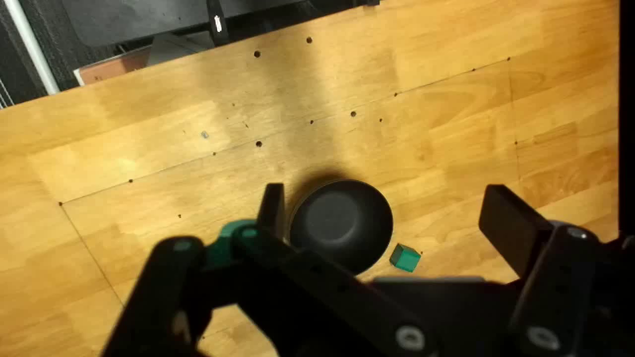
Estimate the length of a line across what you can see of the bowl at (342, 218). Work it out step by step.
Real size ~ 16.4 cm
Edges: (302, 201), (389, 243)
Size in the image = sqrt((389 - 302)**2 + (243 - 201)**2) = 97 px
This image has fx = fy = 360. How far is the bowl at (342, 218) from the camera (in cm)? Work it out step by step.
Depth = focal length * real size / size in the image = 360 * 16.4 / 97 = 60.9 cm
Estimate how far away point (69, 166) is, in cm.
51.6
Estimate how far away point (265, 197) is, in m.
0.143
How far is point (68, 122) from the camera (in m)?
0.503
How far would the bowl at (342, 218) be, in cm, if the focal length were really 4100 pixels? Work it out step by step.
Depth = focal length * real size / size in the image = 4100 * 16.4 / 97 = 693.2 cm
